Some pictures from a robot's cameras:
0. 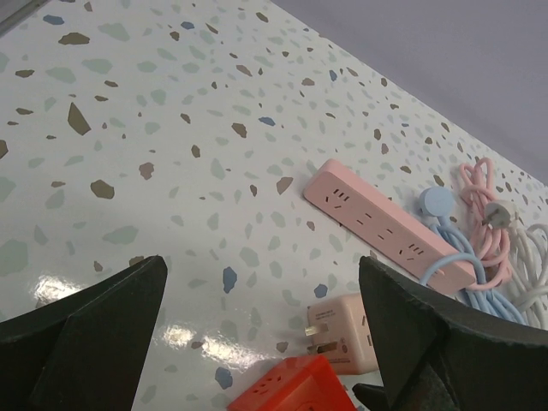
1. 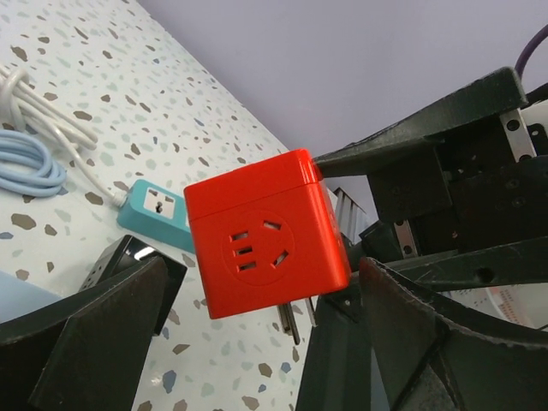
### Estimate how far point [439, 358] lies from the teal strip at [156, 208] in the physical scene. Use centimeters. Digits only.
33.1

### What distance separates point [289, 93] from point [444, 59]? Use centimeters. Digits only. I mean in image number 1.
32.8

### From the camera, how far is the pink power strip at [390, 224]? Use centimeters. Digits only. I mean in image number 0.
33.1

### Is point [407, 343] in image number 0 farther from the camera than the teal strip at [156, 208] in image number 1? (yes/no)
No.

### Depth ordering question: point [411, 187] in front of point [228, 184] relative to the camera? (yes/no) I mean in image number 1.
No.

